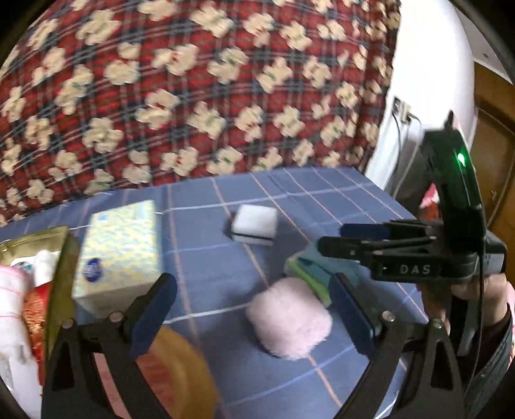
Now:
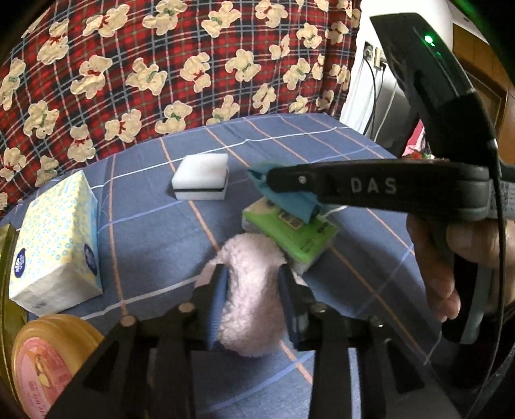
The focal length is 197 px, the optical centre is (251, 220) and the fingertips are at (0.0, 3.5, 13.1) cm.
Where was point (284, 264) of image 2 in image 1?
[315, 302]
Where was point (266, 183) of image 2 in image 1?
[316, 247]
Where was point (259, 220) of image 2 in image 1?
[299, 269]
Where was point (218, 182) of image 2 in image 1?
[270, 233]
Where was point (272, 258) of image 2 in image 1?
[307, 297]
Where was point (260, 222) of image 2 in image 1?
[301, 270]
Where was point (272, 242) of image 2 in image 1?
[307, 285]
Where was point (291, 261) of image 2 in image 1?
[320, 300]
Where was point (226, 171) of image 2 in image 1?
[276, 225]
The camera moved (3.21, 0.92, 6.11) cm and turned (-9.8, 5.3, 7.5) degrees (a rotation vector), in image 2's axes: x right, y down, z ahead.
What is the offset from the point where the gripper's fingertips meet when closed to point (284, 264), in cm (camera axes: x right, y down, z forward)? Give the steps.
Same point in image 1: (315, 302)
Lens distortion: too large to triangulate
Depth ≈ 11.6 cm
Right of the camera = (x - centre x) * depth / focal length = (284 - 251) * 11.6 / 197 = 1.9 cm
Down from the camera = (y - centre y) * depth / focal length = (264 - 220) * 11.6 / 197 = 2.6 cm
Offset = (right, down, depth) - fingertips = (1.9, 2.6, 11.6) - (0.0, 3.5, 13.1) = (1.9, -0.9, -1.5) cm
Between the fingers? maybe
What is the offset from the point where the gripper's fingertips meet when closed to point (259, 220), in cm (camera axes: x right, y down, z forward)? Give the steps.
Same point in image 1: (299, 269)
Lens distortion: too large to triangulate
Depth ≈ 15.6 cm
Right of the camera = (x - centre x) * depth / focal length = (259 - 251) * 15.6 / 197 = 0.6 cm
Down from the camera = (y - centre y) * depth / focal length = (220 - 220) * 15.6 / 197 = 0.0 cm
Offset = (right, down, depth) - fingertips = (0.6, 0.0, 15.6) - (0.0, 3.5, 13.1) = (0.6, -3.5, 2.5) cm
Between the fingers? no
